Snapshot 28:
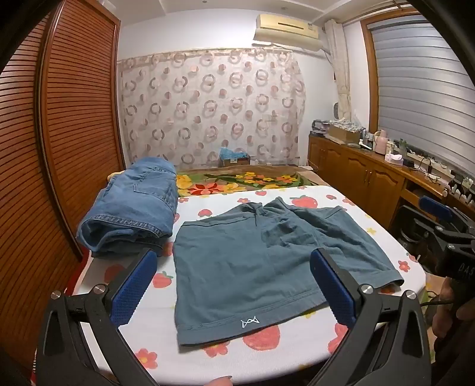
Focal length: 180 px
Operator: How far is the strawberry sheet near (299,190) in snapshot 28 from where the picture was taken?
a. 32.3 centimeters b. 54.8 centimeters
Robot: b.
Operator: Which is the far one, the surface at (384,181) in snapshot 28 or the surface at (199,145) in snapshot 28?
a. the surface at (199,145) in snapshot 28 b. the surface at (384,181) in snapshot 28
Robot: a.
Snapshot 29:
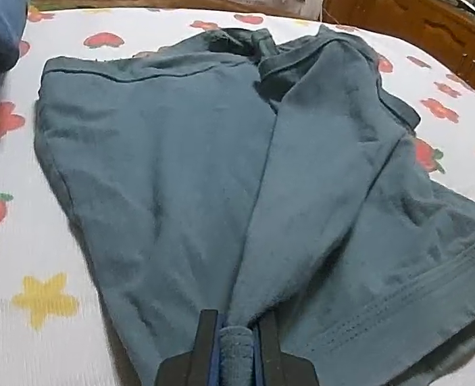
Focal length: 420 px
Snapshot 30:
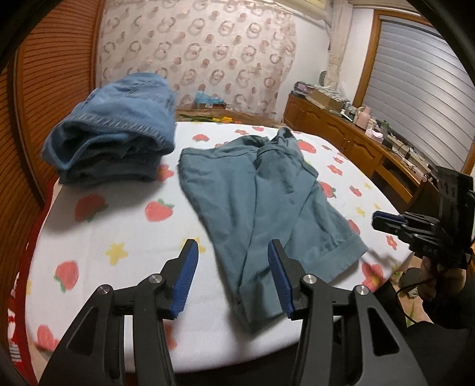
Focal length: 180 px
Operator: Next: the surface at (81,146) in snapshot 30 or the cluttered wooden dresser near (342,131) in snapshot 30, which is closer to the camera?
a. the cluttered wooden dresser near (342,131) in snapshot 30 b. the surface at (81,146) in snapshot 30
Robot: b.
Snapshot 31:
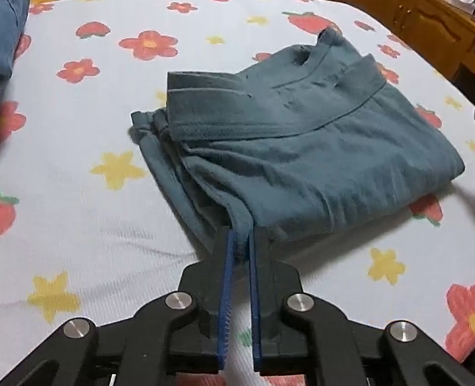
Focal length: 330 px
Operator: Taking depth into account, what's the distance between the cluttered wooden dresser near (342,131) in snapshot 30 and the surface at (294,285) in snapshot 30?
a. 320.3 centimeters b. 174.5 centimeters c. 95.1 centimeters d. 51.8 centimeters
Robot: b.
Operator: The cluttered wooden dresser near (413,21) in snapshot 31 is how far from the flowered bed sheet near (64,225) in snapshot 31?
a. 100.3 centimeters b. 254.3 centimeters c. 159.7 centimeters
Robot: c.
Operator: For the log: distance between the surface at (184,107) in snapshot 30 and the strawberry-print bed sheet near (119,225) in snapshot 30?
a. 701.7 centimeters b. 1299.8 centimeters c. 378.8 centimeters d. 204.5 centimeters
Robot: d.
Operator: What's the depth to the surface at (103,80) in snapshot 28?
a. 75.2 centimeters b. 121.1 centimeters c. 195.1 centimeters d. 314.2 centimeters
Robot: a.
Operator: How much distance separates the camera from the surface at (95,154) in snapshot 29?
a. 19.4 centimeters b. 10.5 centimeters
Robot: a.
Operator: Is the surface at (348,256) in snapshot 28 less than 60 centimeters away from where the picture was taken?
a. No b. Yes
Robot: b.
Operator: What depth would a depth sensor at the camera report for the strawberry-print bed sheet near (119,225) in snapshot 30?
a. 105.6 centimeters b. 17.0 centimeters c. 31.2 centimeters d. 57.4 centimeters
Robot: b.
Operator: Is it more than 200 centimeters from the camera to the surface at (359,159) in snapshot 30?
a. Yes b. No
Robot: b.
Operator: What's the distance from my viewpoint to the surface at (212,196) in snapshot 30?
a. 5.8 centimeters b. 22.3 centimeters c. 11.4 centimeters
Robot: b.
